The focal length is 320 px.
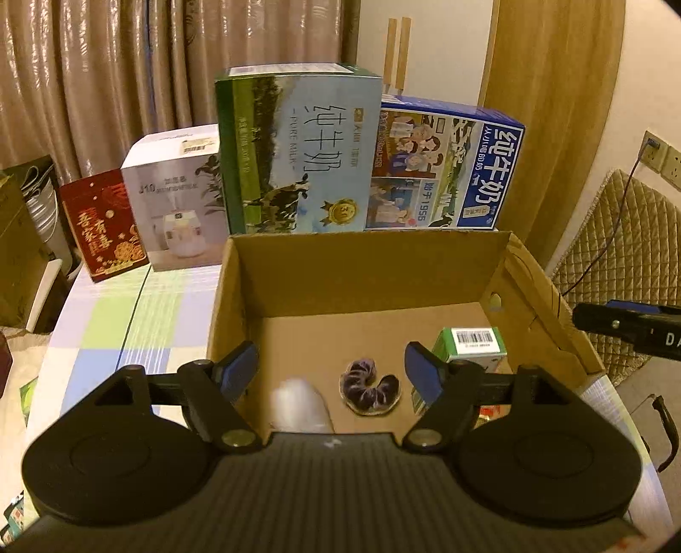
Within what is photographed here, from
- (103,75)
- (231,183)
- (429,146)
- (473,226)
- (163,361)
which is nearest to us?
(163,361)

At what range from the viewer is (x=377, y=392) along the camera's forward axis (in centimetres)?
29.1

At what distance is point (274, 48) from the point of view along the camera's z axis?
98.0 cm

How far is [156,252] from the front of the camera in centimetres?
41.3

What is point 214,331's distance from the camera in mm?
218

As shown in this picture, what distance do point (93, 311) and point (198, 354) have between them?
0.195 m

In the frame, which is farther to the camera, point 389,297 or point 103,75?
point 103,75

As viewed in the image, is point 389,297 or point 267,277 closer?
point 267,277

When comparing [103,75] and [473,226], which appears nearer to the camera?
[473,226]

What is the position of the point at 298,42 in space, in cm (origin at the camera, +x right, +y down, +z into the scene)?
(-13.4, -89.3, 101.5)

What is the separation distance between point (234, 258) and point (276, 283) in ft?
0.225

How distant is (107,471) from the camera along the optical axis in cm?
4.0

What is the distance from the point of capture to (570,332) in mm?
244

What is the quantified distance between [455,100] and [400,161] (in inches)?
10.73

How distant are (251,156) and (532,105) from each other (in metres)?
0.583

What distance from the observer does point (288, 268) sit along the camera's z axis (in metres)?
0.337

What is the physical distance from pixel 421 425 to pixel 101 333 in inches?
17.23

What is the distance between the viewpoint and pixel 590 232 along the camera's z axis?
0.655 metres

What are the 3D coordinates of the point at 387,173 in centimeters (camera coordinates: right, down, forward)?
(8.6, -14.7, 46.9)

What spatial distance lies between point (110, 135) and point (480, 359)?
148.7 centimetres

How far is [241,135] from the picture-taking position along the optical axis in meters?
0.339

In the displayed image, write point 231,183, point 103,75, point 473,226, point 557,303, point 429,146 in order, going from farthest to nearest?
point 103,75, point 473,226, point 429,146, point 231,183, point 557,303

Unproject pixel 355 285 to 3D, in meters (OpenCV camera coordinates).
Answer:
(0.027, 0.019, 0.369)
